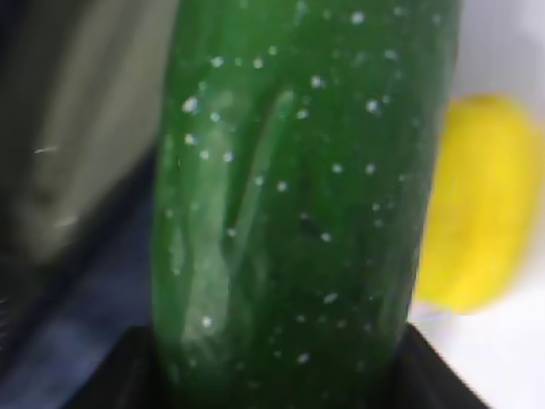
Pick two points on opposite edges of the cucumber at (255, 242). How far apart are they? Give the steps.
Physical size ~ 3.8 cm
Endpoints: (155, 232), (417, 259)
Size in pixels = sqrt((417 - 155)**2 + (259 - 232)**2) = 263 px
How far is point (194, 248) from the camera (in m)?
0.09
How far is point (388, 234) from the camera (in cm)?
9.5
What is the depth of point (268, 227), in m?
0.09
